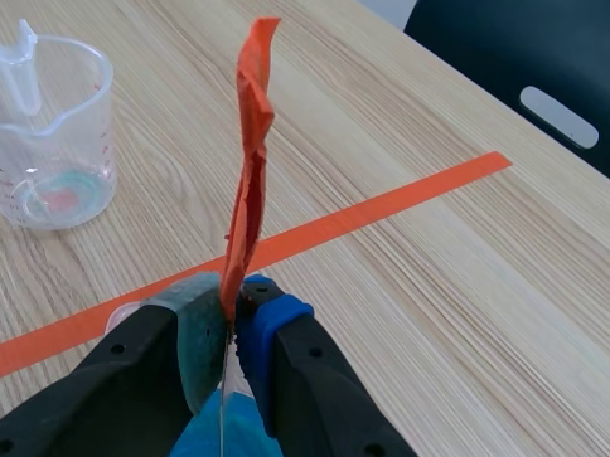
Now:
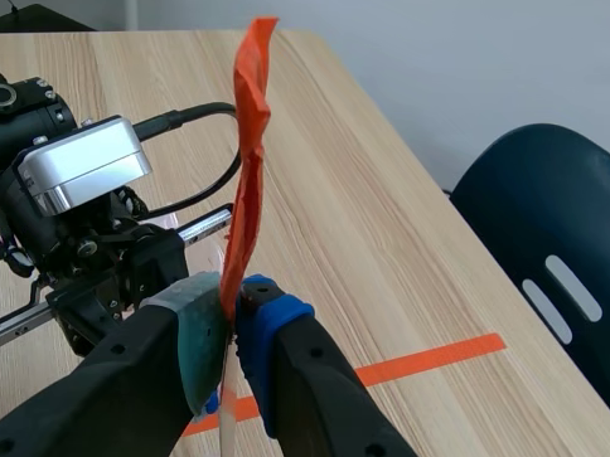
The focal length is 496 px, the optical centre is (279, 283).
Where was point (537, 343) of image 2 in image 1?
[547, 155]
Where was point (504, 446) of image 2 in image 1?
[545, 269]
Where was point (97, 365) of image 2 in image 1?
on the gripper
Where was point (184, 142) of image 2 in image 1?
[54, 5]
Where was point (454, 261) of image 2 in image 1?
[423, 86]
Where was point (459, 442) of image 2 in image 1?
[488, 275]
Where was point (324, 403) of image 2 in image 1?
on the gripper
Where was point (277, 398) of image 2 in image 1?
on the gripper
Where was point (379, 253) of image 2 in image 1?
[331, 89]
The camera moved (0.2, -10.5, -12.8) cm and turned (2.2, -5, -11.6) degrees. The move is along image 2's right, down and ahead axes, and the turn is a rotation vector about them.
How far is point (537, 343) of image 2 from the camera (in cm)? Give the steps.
In image 1: (547, 155)
Lens distortion: small
Without the rotation = (547, 155) rotated by (-2.2, 5, 11.6) degrees = (623, 232)
Disparity in y = 232 - 343 = -111 px
Pixels from centre = 232 - 283 = -51 px
Depth = (focal length × move down - pixels from centre × move ahead) / disparity = (496 × (-10.5) - (-51) × (-12.8)) / (-111) = (-5208 - 652.8) / (-111) = -5860.8 / (-111) = 52.8 cm
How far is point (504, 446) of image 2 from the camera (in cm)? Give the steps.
In image 1: (545, 269)
Lens distortion: small
Without the rotation = (545, 269) rotated by (-2.2, 5, 11.6) degrees = (599, 349)
Disparity in y = 349 - 446 = -97 px
Pixels from centre = 349 - 283 = 66 px
Depth = (focal length × move down - pixels from centre × move ahead) / disparity = (496 × (-10.5) - 66 × (-12.8)) / (-97) = (-5208 - (-844.8)) / (-97) = -4363.2 / (-97) = 45.0 cm
